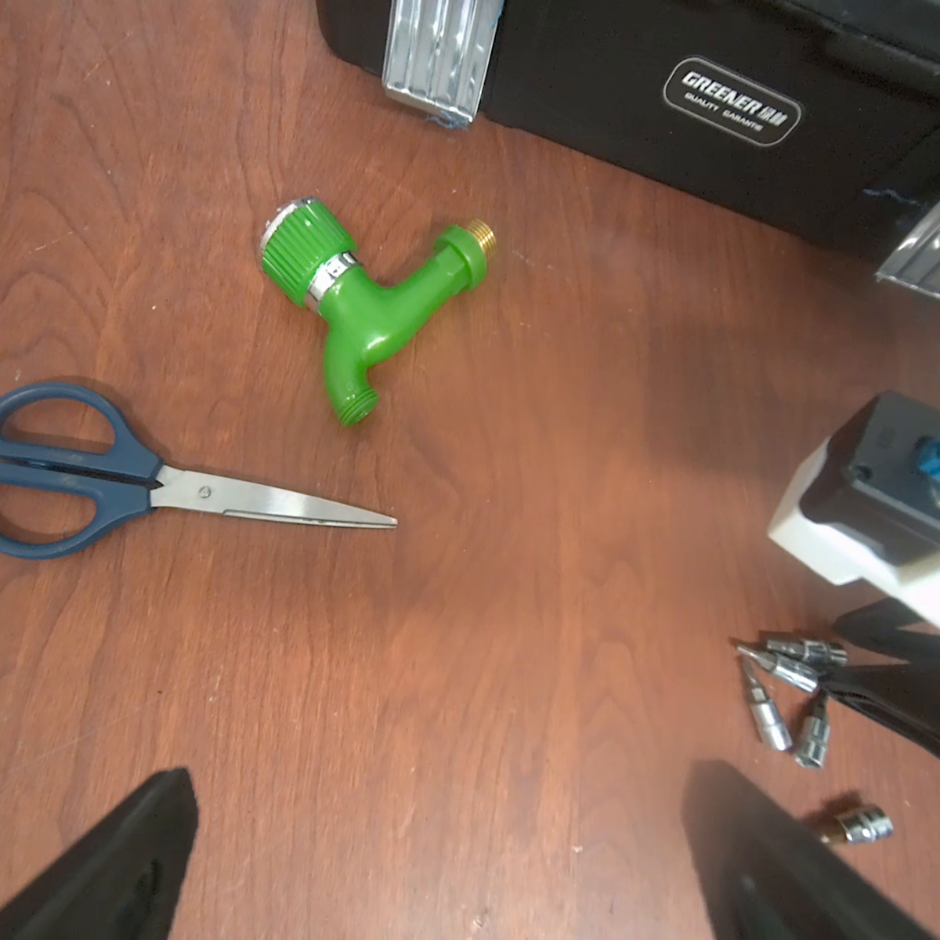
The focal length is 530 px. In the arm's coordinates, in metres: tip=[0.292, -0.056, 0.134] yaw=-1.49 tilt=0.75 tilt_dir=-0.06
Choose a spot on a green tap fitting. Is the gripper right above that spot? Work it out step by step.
Green tap fitting: at (375, 318)
Going straight down, the gripper lands at: (407, 704)
Offset right in the image ≈ -0.017 m
Offset up in the image ≈ 0.147 m
Image right, in the arm's axes = (cos(yaw), sin(yaw)) = (cos(-1.49), sin(-1.49)) = (0.081, -0.997)
Image up, in the arm's axes = (-sin(yaw), cos(yaw)) = (0.997, 0.081)
Move = offset right × image right + offset up × image up = -0.017 × (0.081, -0.997) + 0.147 × (0.997, 0.081) = (0.145, 0.029) m
New position = tip + move = (0.292, -0.056) + (0.145, 0.029) = (0.437, -0.027) m
Length of the move = √(0.145² + 0.029²) = 0.148 m
Lined up (within 0.02 m)? 0.148 ≥ 0.02, so no
